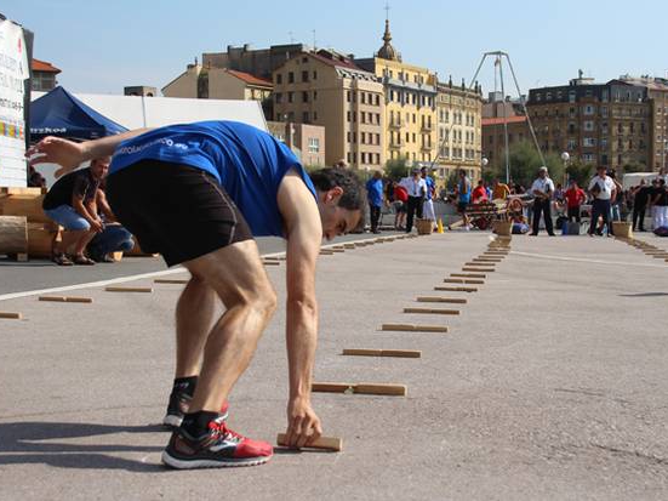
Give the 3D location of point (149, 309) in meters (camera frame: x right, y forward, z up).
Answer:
(-1.58, 9.20, -0.51)

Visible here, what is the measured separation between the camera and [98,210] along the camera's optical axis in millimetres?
16208

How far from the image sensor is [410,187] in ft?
98.2

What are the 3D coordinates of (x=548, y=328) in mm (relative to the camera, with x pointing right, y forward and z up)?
(1655, 8213, -599)

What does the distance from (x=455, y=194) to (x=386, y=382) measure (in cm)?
3487

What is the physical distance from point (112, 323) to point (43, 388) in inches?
111

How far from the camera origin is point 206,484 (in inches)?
145

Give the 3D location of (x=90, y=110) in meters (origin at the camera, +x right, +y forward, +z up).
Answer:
(-4.84, 21.34, 2.77)

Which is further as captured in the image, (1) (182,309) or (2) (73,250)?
(2) (73,250)

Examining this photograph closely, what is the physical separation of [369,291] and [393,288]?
700mm

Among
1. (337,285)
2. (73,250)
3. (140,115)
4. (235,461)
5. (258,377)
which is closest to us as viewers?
(235,461)

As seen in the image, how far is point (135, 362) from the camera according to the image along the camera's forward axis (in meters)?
6.33

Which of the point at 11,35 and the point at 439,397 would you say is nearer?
the point at 439,397

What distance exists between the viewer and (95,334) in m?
7.58

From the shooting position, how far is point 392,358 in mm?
6620

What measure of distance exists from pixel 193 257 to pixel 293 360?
549 millimetres

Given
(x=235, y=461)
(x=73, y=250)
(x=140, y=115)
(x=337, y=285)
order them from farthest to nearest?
(x=140, y=115), (x=73, y=250), (x=337, y=285), (x=235, y=461)

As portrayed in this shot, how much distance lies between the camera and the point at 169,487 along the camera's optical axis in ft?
11.9

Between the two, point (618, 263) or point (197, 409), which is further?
point (618, 263)

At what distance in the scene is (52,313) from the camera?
8825mm

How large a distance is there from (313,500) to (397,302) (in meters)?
6.89

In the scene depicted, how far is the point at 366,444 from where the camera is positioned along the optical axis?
4252 millimetres

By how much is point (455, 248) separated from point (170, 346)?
15.3 m
